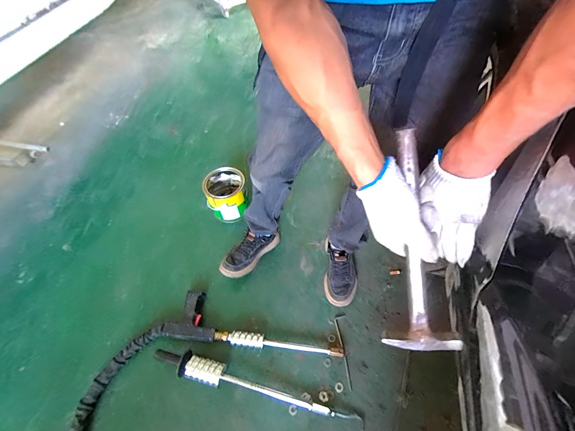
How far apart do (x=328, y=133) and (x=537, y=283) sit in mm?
280

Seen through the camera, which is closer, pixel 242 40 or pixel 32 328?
pixel 32 328

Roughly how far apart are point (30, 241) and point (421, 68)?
145.3cm

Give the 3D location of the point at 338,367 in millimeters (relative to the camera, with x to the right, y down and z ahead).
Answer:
(152, 454, 824)

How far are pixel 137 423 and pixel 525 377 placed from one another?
2.915 feet

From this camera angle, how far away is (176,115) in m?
1.61

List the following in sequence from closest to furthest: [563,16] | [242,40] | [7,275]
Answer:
[563,16]
[7,275]
[242,40]

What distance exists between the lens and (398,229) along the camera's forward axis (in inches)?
14.43

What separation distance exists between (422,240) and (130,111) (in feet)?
6.13

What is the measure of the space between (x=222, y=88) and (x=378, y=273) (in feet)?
4.89

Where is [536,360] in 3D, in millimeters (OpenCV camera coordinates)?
(245, 143, 272)

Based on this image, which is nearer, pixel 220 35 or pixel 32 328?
pixel 32 328

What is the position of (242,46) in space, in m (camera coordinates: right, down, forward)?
(-0.324, -1.223, 2.003)

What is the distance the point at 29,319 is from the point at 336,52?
121.1 cm

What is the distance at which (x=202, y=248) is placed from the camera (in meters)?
1.10

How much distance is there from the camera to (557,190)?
0.28m

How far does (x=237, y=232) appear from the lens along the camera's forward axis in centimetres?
110.2

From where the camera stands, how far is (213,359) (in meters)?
0.79

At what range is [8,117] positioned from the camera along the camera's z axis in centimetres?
132.5

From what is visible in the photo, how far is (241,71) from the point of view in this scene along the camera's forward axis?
1868 millimetres

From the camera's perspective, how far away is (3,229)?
3.668 ft

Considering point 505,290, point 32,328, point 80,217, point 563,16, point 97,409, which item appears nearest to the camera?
point 563,16

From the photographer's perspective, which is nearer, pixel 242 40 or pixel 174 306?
pixel 174 306
